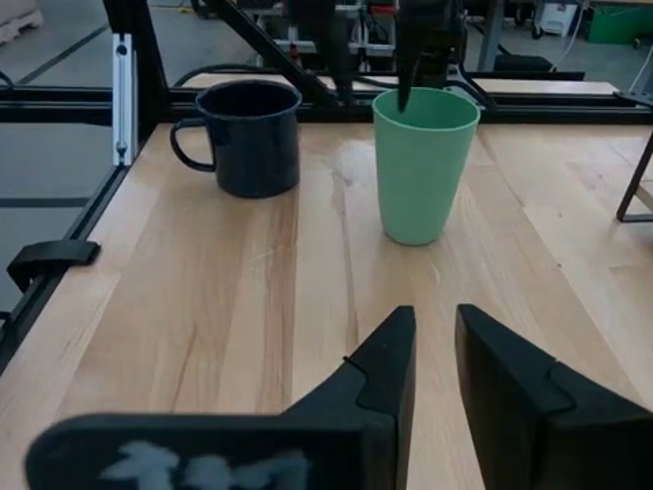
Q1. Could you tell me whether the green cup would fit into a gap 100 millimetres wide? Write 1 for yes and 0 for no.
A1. 1

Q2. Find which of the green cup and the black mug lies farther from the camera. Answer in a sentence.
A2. Comparing how far the green cup and the black mug are from the camera, the farther is the black mug.

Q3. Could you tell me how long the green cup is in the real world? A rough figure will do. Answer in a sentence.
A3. Lengthwise, the green cup comes in at around 134 millimetres.

